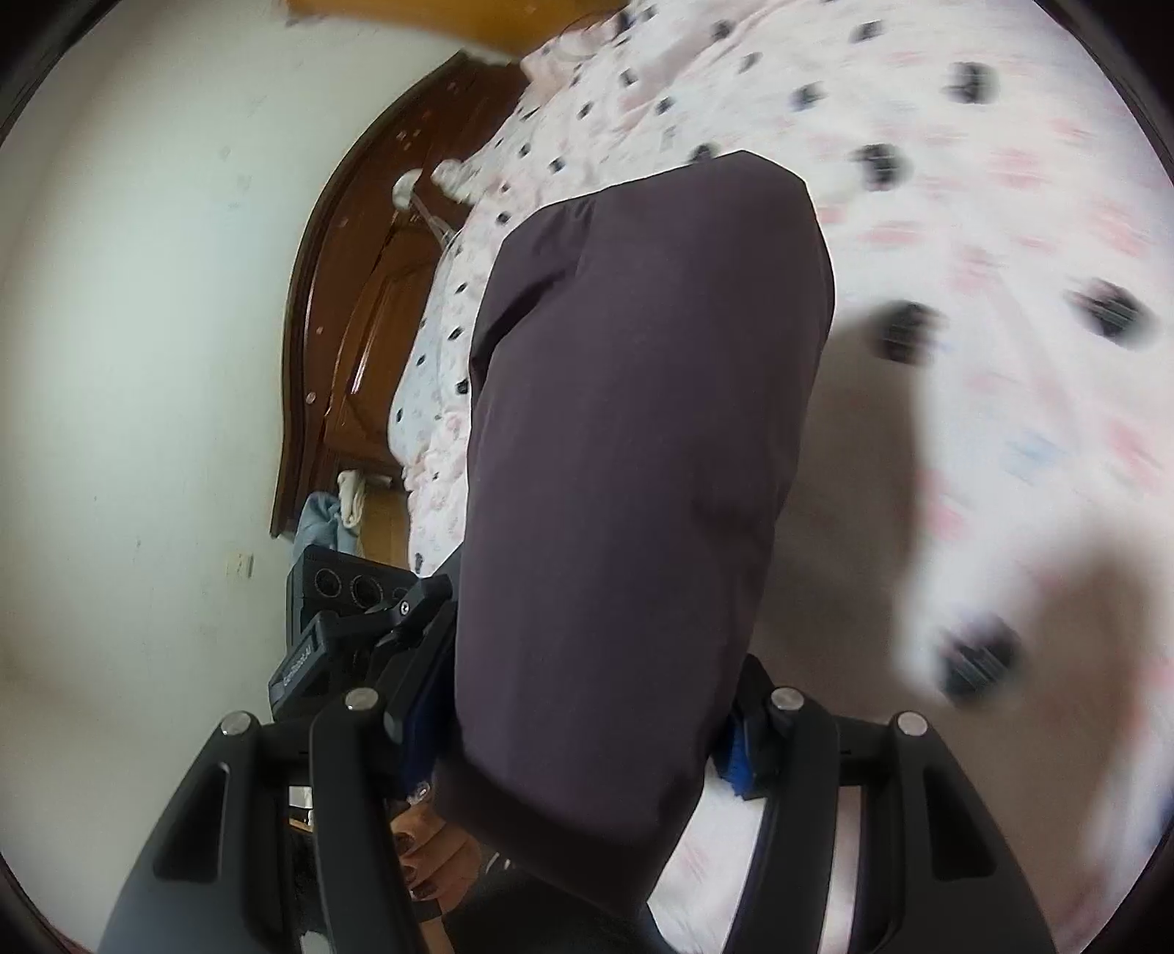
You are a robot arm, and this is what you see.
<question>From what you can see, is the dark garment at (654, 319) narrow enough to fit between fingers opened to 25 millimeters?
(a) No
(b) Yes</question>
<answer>a</answer>
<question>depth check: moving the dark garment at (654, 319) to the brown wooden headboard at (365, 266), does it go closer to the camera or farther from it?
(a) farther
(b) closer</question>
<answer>a</answer>
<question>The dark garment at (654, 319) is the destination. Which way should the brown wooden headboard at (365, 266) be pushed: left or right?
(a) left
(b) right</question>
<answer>b</answer>
